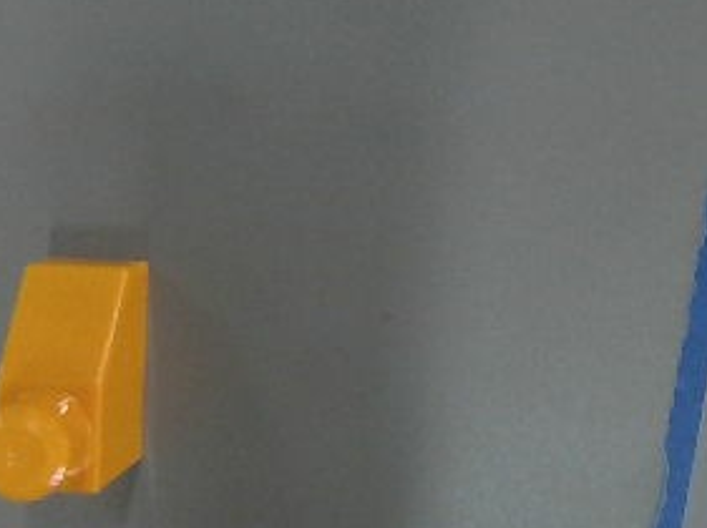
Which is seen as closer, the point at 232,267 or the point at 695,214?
the point at 695,214

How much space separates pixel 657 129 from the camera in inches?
13.86

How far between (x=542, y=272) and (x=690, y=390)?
6.0 cm

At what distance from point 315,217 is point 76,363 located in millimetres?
81

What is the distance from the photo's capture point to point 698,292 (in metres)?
0.356

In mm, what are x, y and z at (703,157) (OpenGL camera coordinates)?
(108, 33, -351)

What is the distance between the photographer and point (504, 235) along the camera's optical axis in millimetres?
363

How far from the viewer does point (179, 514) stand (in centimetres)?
38.7

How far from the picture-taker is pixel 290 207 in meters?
0.371

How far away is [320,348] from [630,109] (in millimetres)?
123

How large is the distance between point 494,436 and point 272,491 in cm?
7.2

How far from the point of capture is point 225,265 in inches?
14.82

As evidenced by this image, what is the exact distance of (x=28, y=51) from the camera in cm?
37.8

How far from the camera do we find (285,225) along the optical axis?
37.2cm

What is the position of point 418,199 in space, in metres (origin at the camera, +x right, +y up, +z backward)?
(0.020, 0.020, -0.365)

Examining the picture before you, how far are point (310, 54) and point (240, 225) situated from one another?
5.8cm

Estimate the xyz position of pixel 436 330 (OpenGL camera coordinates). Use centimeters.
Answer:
(2.6, -2.1, -36.9)

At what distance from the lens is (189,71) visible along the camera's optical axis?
37.1cm

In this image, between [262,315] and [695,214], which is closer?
[695,214]

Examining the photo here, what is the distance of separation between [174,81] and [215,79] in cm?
1.3
